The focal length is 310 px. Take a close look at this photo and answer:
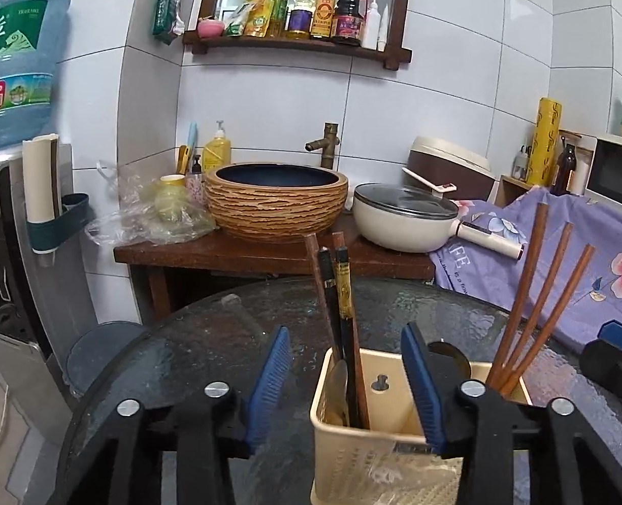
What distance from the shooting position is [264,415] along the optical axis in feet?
0.274

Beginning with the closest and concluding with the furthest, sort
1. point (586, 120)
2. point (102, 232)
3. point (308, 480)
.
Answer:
point (308, 480) < point (102, 232) < point (586, 120)

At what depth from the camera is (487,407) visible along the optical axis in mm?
64

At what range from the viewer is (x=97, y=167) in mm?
579

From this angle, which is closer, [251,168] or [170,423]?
[170,423]

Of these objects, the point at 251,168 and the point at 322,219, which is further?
the point at 251,168

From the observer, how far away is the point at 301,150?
3.429ft

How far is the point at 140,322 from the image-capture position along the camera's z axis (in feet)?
2.689

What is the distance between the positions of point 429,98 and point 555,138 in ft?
1.710

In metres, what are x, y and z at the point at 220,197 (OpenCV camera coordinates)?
(-0.213, -0.128, 0.701)

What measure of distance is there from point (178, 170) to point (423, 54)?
95.5cm

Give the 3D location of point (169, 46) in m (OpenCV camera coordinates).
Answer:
(-0.461, -0.627, 0.740)

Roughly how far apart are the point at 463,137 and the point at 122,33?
3.884ft

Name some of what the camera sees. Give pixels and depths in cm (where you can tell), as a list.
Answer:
- woven-pattern basin (276, 201): 67.1 cm
- metal spoon (339, 390): 19.2 cm
- round dark glass table (606, 426)
- blue water jug (15, 65)
- cream lidded pan (402, 217): 68.5 cm
- wooden counter (244, 259): 67.9 cm

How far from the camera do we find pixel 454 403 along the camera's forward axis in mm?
71

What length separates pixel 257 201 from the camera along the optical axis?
2.200 feet

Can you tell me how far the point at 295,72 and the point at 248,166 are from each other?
0.366 m

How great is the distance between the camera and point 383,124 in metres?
1.017
